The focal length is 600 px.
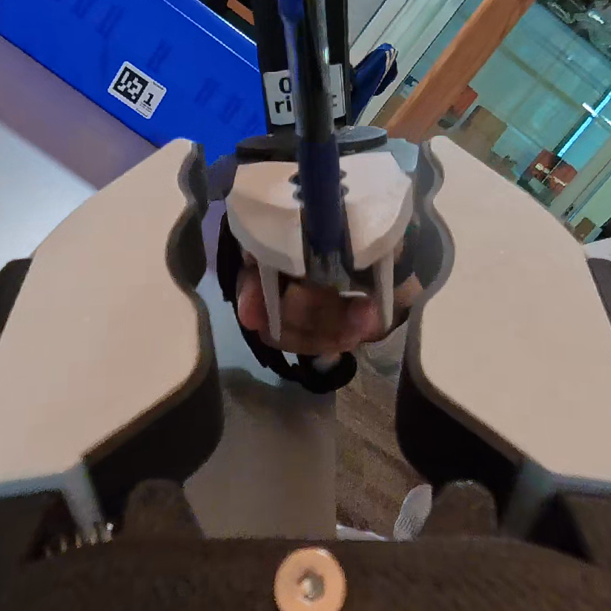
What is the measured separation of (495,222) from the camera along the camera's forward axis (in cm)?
9.6

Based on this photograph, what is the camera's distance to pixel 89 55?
44.6 cm

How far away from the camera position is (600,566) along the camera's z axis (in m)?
0.060

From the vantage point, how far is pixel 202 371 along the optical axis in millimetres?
77

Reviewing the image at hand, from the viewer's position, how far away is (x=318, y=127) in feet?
0.470

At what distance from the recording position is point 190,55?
43.8cm

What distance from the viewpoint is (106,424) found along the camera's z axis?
72 mm

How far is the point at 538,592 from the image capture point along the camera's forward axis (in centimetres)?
5.5

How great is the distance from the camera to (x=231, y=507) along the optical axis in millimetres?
240
